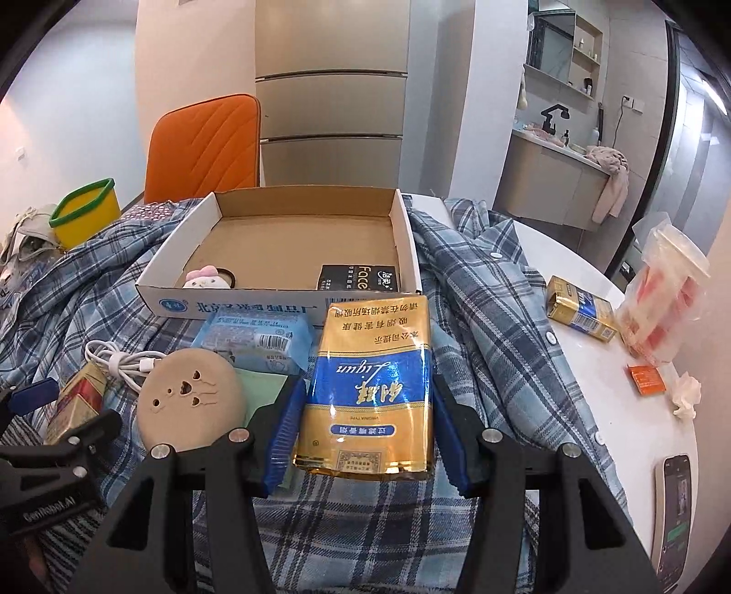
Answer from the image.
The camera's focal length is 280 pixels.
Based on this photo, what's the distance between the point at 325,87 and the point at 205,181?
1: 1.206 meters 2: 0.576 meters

2

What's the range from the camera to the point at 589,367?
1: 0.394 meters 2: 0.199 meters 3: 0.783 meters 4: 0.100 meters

2

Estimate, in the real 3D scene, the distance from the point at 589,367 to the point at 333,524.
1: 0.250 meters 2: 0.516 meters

1

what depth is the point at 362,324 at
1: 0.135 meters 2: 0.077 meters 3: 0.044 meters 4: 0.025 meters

1

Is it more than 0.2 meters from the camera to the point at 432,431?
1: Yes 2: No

2

